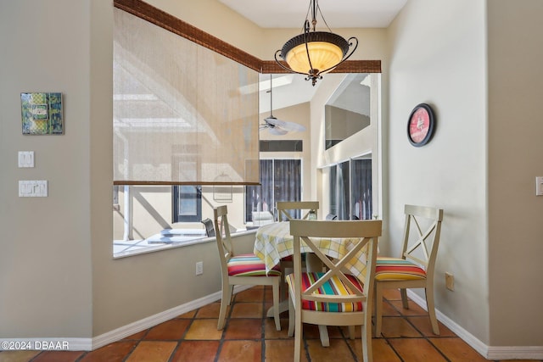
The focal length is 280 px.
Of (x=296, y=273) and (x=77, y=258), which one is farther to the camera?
(x=77, y=258)

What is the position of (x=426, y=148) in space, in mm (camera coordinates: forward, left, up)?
(2551, -1432, 298)

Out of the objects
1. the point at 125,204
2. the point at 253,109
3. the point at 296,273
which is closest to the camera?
the point at 296,273

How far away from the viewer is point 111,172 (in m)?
2.07

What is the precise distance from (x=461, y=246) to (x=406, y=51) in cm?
200

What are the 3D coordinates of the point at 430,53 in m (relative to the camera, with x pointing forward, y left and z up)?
(2.49, -1.44, 1.15)

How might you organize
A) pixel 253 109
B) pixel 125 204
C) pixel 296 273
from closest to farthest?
pixel 296 273 < pixel 125 204 < pixel 253 109

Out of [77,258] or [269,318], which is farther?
[269,318]

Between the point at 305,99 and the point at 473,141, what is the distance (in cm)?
317

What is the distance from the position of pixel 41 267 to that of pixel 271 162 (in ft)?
10.4

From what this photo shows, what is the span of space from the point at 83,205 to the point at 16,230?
0.50 metres

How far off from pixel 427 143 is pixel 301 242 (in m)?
1.56

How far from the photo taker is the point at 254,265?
223 centimetres

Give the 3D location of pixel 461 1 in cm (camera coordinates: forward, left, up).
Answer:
(209, -145, 137)

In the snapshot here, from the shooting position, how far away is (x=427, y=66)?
2535 millimetres

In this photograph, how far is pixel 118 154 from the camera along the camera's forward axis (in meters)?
2.16

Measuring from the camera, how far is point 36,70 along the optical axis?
1.95 m

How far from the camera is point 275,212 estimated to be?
13.5 feet

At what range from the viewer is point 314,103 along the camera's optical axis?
4977mm

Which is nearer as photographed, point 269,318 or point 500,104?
point 500,104

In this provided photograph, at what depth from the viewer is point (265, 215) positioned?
3.89m

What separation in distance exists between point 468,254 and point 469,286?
23cm

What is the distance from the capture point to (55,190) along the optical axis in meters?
1.96
